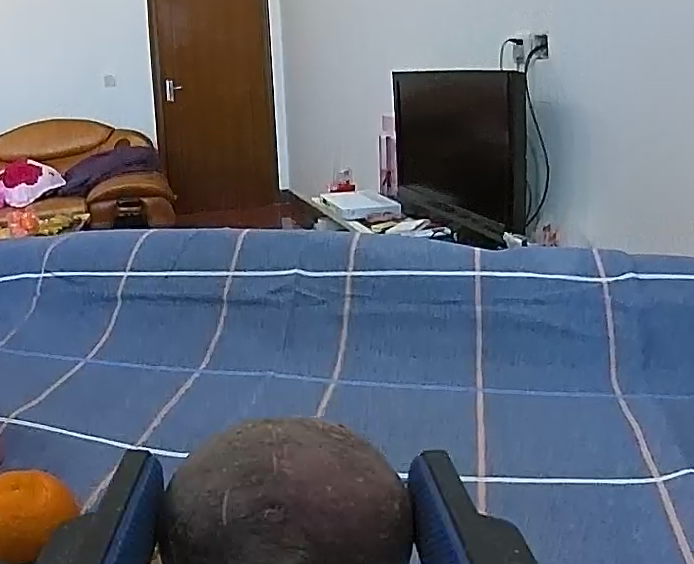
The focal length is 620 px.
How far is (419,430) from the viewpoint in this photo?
317 mm

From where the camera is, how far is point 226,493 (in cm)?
9.7

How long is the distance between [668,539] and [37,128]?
13.369ft

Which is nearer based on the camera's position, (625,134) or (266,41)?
(625,134)

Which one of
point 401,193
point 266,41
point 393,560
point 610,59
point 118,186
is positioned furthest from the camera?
point 266,41

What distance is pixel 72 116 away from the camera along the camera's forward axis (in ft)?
12.627

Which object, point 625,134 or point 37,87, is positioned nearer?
point 625,134

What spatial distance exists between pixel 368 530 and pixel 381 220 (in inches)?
80.40

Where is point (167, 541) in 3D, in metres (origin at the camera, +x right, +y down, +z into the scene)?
(-0.032, 0.047, 0.101)

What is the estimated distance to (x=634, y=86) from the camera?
4.188 feet

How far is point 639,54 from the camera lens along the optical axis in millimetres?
1237

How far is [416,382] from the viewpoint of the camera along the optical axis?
0.367 meters

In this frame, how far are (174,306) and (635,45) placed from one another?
1267mm

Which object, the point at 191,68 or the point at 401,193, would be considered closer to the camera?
the point at 401,193

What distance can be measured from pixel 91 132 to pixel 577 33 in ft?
10.305

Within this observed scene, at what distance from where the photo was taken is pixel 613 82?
1.343m

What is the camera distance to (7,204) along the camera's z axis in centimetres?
300.4

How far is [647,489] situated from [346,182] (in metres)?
2.472

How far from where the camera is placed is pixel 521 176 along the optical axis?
1.578 metres

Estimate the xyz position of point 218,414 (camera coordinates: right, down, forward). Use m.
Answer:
(-0.071, 0.074, 0.333)

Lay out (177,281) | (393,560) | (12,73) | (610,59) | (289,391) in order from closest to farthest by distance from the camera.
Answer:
(393,560) < (289,391) < (177,281) < (610,59) < (12,73)

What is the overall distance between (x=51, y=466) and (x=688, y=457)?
0.329 metres

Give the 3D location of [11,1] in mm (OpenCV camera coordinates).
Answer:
(-2267, -1990, 3482)
